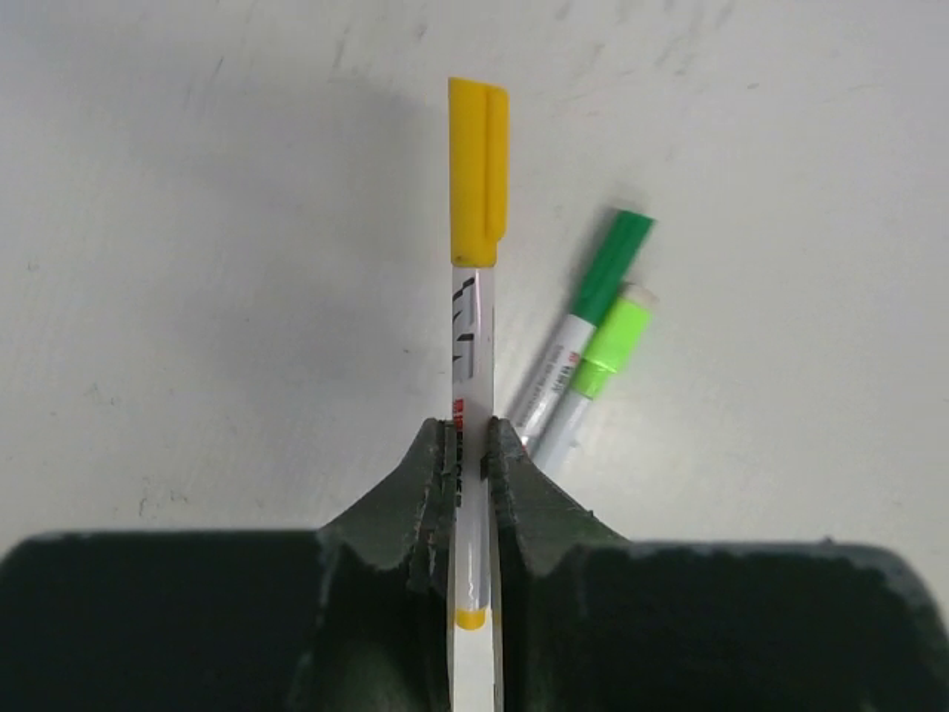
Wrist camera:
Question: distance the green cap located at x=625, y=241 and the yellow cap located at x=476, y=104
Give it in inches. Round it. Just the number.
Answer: 3

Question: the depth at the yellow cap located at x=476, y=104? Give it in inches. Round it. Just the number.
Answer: 5

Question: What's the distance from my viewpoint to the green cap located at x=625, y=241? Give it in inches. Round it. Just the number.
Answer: 8

